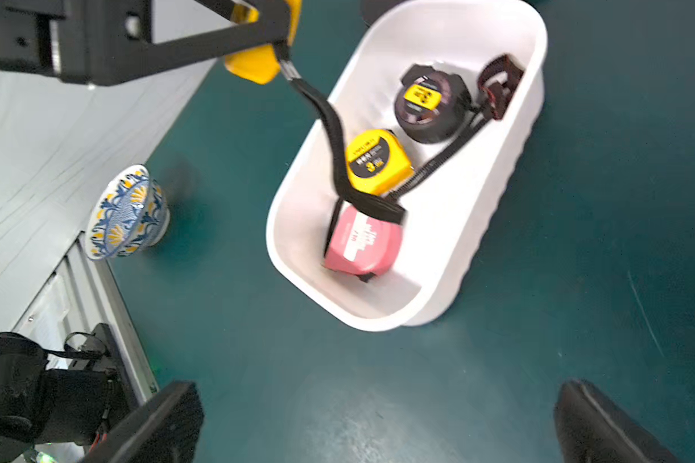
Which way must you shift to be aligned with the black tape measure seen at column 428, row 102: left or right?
right
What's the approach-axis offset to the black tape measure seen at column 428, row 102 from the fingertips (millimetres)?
248
